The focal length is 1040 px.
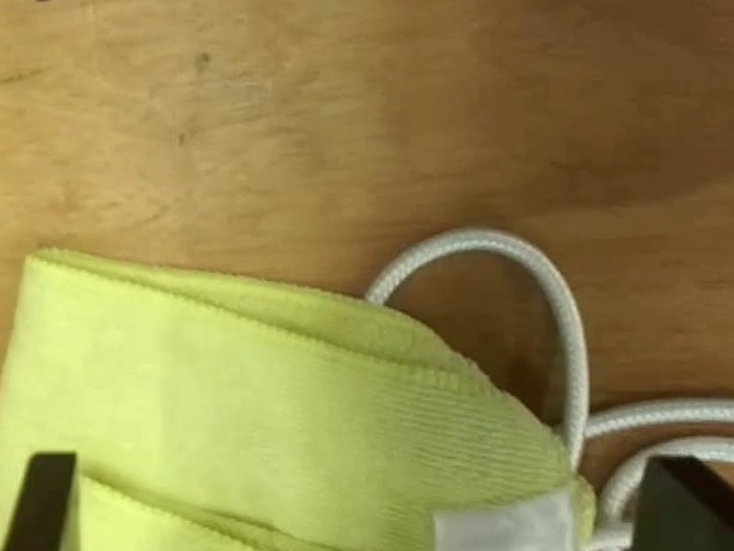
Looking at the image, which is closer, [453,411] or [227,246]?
[453,411]

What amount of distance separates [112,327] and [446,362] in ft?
0.292

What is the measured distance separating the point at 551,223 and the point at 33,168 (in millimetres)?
140

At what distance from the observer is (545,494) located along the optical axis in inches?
10.21

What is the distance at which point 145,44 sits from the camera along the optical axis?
280 millimetres

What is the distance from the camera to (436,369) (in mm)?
265

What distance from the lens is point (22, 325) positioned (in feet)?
0.914

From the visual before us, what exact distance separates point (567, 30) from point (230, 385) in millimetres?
124

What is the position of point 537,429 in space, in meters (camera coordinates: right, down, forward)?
(0.040, 0.038, 0.262)

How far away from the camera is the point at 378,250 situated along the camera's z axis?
0.284 metres

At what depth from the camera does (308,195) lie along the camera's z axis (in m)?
0.283

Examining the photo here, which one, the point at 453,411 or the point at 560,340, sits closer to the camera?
the point at 453,411

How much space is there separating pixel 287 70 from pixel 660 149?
96 millimetres

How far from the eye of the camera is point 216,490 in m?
0.278

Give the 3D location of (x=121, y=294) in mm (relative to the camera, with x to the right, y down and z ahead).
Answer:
(-67, 5, 278)

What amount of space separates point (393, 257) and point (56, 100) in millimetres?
102

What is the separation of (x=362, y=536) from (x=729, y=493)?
0.449 feet

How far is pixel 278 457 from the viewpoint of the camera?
0.904 ft

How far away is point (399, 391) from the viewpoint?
0.265 m

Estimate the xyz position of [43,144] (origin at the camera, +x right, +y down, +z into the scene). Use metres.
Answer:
(-0.090, -0.037, 0.282)
